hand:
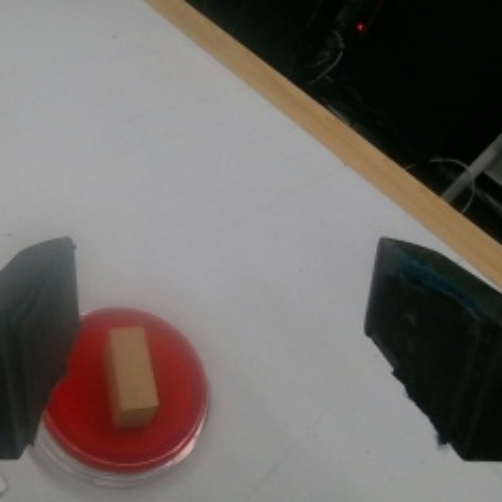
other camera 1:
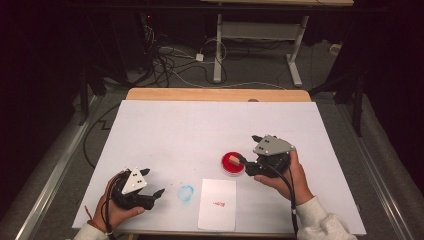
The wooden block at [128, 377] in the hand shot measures 1.6 centimeters across.
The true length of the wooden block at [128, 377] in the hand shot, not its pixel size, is 3.9 centimeters.
